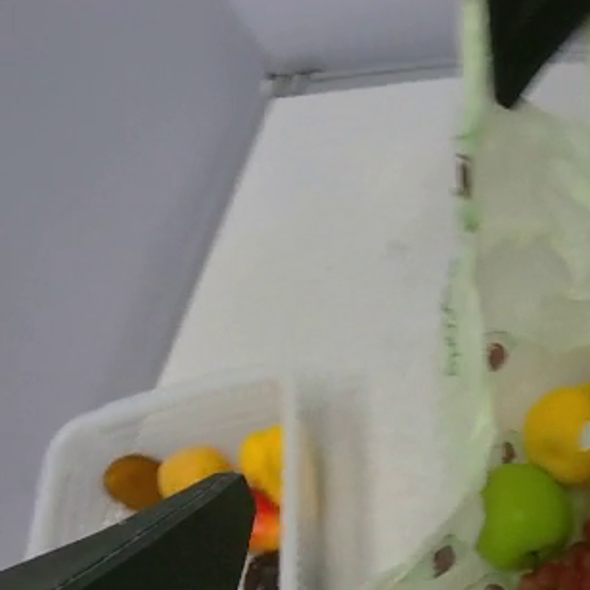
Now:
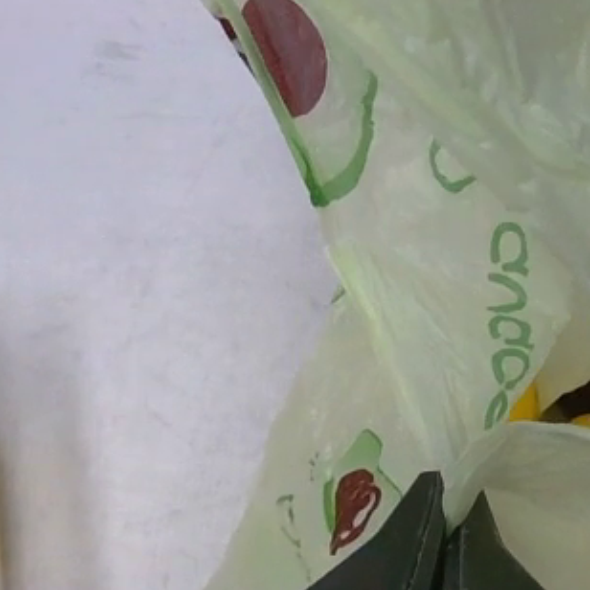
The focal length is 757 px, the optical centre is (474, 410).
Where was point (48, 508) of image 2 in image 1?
[344, 486]
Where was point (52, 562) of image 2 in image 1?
[344, 515]
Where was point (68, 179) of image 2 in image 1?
[365, 313]
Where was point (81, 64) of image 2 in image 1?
[376, 253]
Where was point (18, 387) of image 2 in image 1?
[332, 422]
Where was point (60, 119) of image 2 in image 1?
[363, 282]
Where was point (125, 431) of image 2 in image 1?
[388, 446]
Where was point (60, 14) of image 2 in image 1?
[367, 227]
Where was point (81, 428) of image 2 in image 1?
[364, 444]
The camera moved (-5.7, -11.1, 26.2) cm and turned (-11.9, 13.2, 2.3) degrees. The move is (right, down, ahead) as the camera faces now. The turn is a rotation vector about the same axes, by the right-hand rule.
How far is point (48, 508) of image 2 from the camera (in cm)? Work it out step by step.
Match in image 1: (344, 486)
Lens distortion: small
With the camera's turn undone = (344, 486) rotated by (11.9, -13.2, -2.3) degrees = (153, 337)
Parallax in y = 337 - 508 = -171 px
Pixels from centre = 337 - 410 = -73 px
Depth = (focal length × move down - pixels from centre × move ahead) / parallax = (757 × (-11.1) - (-73) × 26.2) / (-171) = (-8402.7 - (-1912.6)) / (-171) = -6490.1 / (-171) = 38.0 cm
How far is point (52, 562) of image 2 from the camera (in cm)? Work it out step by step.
Match in image 1: (344, 515)
Lens distortion: small
With the camera's turn undone = (344, 515) rotated by (11.9, -13.2, -2.3) degrees = (156, 367)
Parallax in y = 367 - 562 = -195 px
Pixels from centre = 367 - 410 = -43 px
Depth = (focal length × move down - pixels from centre × move ahead) / parallax = (757 × (-11.1) - (-43) × 26.2) / (-195) = (-8402.7 - (-1126.6)) / (-195) = -7276.1 / (-195) = 37.3 cm
